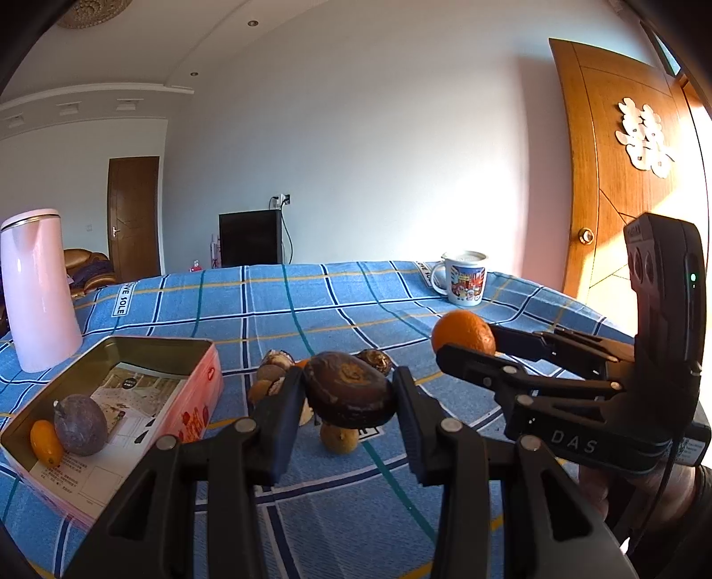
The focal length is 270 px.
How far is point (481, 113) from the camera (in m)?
0.925
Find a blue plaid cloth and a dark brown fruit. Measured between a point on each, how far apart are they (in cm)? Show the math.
Blue plaid cloth: at (312, 307), depth ≈ 45.3 cm
Dark brown fruit: at (349, 394), depth ≈ 10.0 cm
Offset across the image ≈ 6.8 cm
Depth offset = 45.3 − 10.0 = 35.3 cm
Straight-line distance = √(offset across the image² + depth offset²) = √(6.8² + 35.3²) = 35.9 cm
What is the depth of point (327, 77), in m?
1.319
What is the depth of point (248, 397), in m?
0.222
